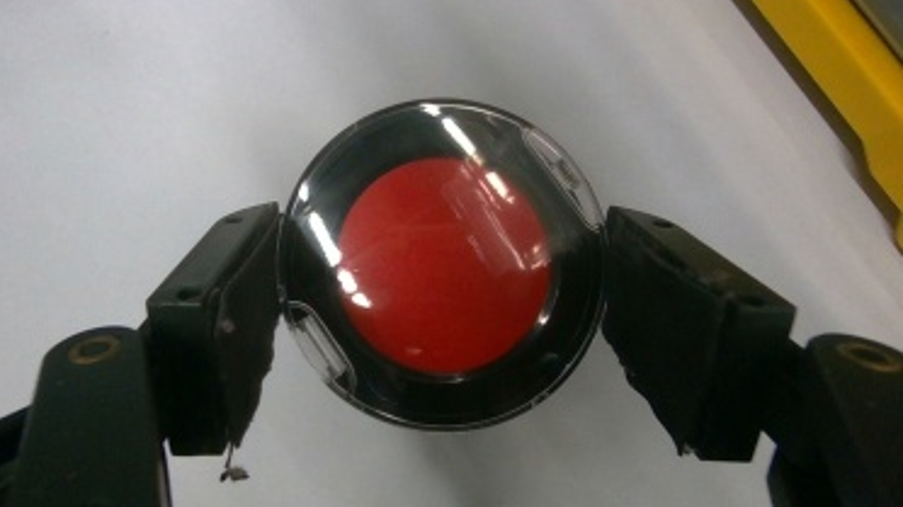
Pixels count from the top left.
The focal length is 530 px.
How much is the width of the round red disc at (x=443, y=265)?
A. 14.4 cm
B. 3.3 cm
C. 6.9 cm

B.

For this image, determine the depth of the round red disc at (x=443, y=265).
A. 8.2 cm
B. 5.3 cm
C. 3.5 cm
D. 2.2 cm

A.

